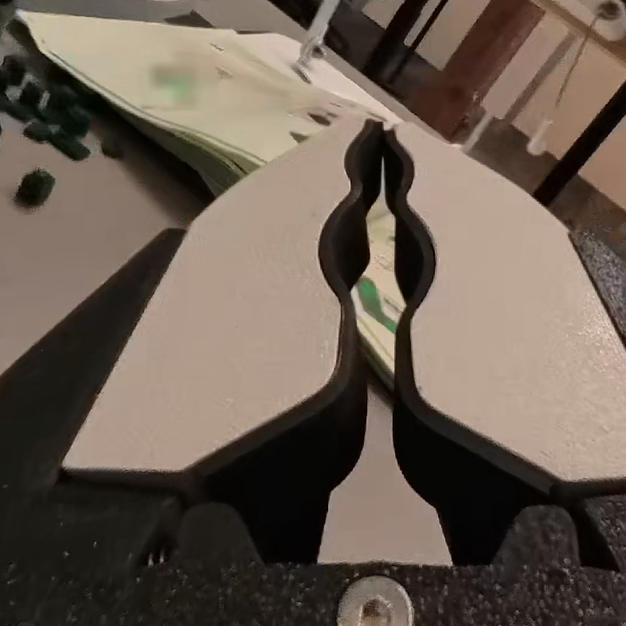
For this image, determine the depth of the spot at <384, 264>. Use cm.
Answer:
31.2 cm
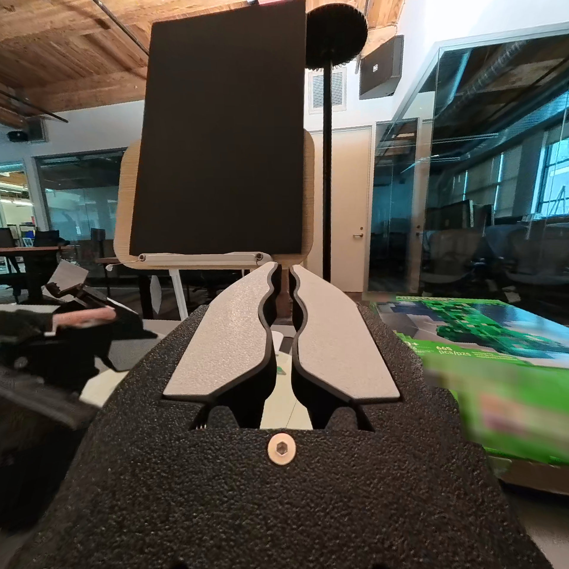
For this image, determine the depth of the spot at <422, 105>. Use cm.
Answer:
251.1 cm
